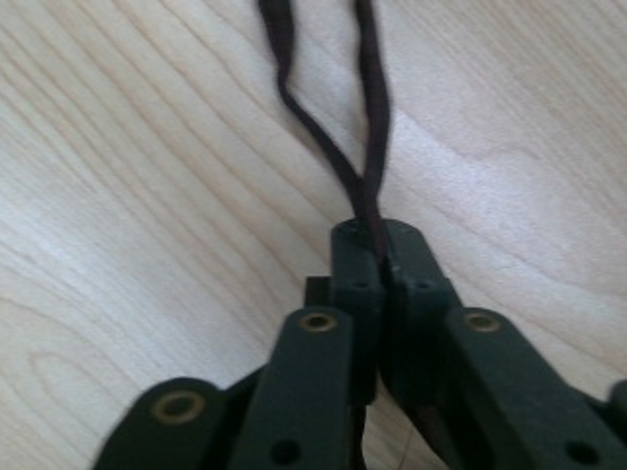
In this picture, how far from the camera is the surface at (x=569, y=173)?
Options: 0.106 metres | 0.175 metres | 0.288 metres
0.106 metres
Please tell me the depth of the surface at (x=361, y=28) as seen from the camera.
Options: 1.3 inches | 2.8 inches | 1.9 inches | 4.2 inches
4.2 inches
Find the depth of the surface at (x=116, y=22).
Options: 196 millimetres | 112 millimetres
112 millimetres
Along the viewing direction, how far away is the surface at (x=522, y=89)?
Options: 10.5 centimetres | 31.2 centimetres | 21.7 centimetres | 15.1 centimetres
10.5 centimetres
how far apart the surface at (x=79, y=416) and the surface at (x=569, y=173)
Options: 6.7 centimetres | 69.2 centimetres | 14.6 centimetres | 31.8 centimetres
14.6 centimetres
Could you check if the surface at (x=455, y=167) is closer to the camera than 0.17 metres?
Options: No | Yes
Yes
